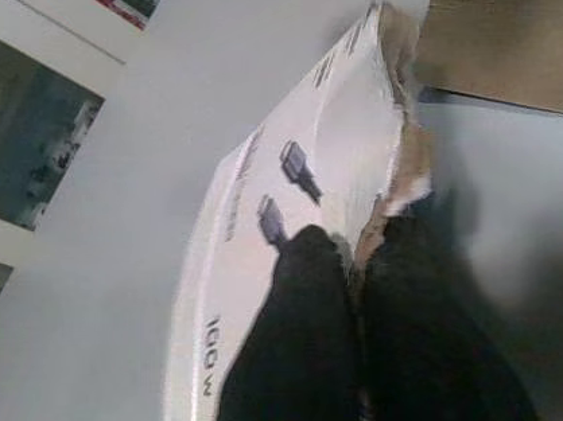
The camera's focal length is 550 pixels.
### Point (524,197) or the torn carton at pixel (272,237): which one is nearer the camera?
Point (524,197).

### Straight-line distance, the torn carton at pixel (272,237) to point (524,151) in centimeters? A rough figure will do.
6 centimeters.

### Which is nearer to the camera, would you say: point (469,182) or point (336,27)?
Point (469,182).

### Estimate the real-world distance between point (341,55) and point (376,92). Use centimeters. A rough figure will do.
3 centimeters.

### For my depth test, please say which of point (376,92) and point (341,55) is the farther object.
Point (341,55).

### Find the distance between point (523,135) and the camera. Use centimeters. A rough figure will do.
11 centimeters.

